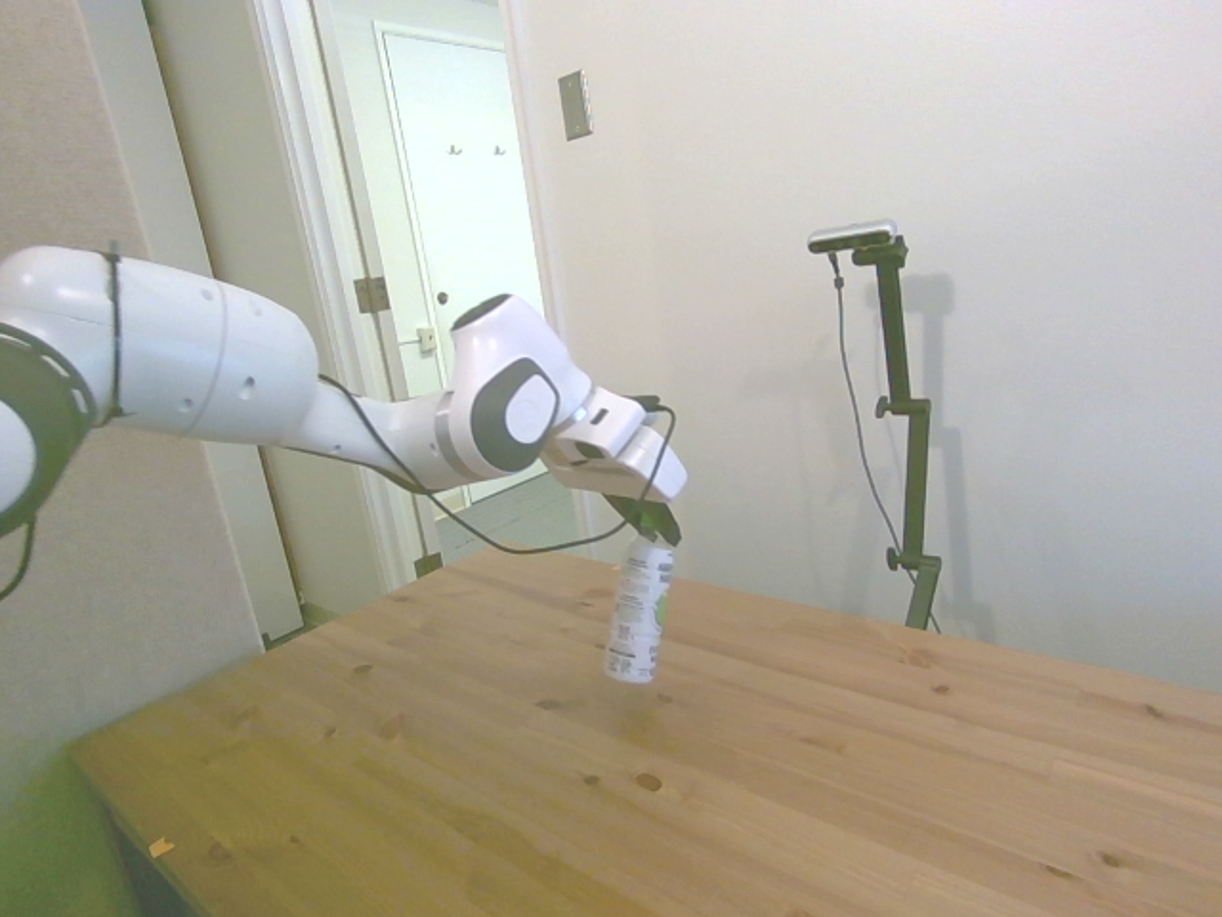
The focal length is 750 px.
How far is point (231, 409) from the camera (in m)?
0.492
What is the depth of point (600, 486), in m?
0.835
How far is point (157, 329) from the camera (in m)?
0.447
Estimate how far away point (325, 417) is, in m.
0.648
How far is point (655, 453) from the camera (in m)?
0.742
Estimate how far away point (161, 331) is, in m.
0.449
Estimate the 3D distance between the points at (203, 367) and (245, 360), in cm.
2.6
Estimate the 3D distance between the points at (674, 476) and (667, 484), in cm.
1.2
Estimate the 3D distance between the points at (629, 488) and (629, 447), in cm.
6.8
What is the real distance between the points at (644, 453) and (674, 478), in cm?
4.4
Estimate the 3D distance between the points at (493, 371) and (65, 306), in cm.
32.4
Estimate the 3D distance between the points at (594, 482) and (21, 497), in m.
0.542
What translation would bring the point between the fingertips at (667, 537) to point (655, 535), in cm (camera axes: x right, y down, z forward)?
-1.3, -0.2, 0.6
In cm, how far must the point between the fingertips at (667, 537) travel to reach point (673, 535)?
2.4
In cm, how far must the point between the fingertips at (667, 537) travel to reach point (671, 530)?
3.0
